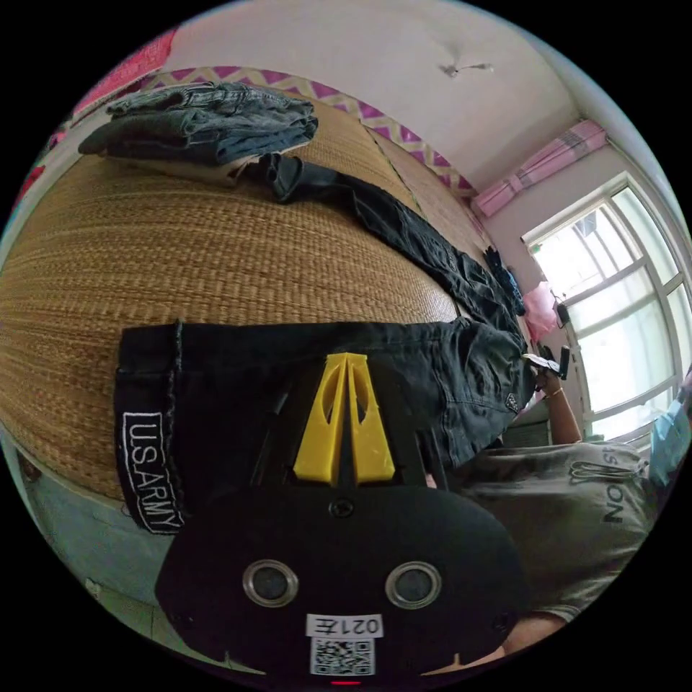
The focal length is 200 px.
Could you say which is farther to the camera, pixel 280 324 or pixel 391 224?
pixel 391 224

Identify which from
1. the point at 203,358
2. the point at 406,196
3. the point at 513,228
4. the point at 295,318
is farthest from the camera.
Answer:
the point at 513,228

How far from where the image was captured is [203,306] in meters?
0.163

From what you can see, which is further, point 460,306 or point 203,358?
point 460,306

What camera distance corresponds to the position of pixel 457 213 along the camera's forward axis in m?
1.102

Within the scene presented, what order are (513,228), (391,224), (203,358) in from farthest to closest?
(513,228)
(391,224)
(203,358)

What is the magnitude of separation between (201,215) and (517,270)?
8.487 ft

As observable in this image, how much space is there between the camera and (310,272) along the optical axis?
24.6cm

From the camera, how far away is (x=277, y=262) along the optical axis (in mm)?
225

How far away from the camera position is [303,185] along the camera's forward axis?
278 millimetres

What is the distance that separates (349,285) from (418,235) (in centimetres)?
31.2

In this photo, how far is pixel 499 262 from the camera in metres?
0.916

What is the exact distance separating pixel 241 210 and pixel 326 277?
15.5 centimetres

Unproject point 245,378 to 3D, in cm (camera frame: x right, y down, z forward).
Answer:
(-9.0, 2.2, 16.3)

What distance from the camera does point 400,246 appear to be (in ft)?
1.232

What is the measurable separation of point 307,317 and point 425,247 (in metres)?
0.392

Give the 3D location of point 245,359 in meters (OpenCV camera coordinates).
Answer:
(-0.092, 0.006, 0.168)

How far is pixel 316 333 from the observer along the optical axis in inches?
8.51

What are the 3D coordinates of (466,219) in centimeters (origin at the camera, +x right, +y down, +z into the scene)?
(90.5, -102.5, 121.8)

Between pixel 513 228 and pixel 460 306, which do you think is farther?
pixel 513 228

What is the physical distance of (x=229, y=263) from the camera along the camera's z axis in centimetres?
19.0

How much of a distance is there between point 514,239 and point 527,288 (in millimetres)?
590

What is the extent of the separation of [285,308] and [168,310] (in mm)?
121
